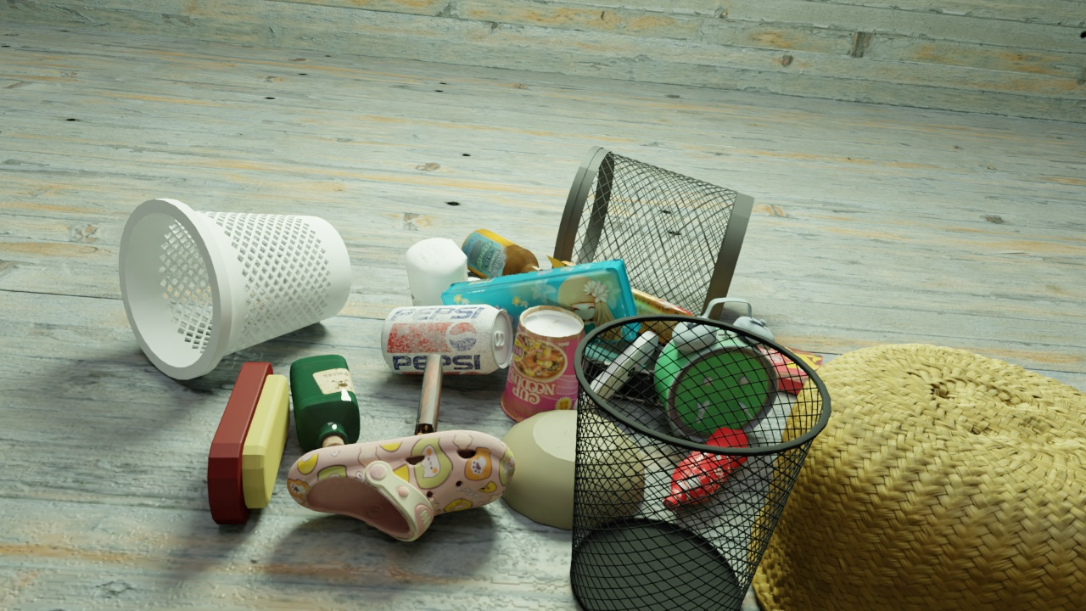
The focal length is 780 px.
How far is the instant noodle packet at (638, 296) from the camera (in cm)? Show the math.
Opposite edges: (548, 256), (691, 314)
Actual span: about 19.1 cm
Apparent span = sqrt((691 - 548)^2 + (314 - 256)^2) = 154 px
Depth = focal length * actual span / apparent span = 780 * 19.1 / 154 = 96.7 cm
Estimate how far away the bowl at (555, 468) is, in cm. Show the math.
Opposite edges: (503, 495), (642, 494)
Actual span: about 13.7 cm
Apparent span = sqrt((642 - 503)^2 + (495 - 494)^2) = 139 px
Depth = focal length * actual span / apparent span = 780 * 13.7 / 139 = 76.9 cm
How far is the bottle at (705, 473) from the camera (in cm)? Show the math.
Opposite edges: (664, 505), (745, 433)
Actual span: about 10.7 cm
Apparent span = sqrt((745 - 664)^2 + (505 - 433)^2) = 108 px
Depth = focal length * actual span / apparent span = 780 * 10.7 / 108 = 77.3 cm
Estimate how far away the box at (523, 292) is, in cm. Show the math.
Opposite edges: (442, 303), (627, 274)
Actual span: about 21.9 cm
Apparent span = sqrt((627 - 442)^2 + (303 - 274)^2) = 187 px
Depth = focal length * actual span / apparent span = 780 * 21.9 / 187 = 91.3 cm
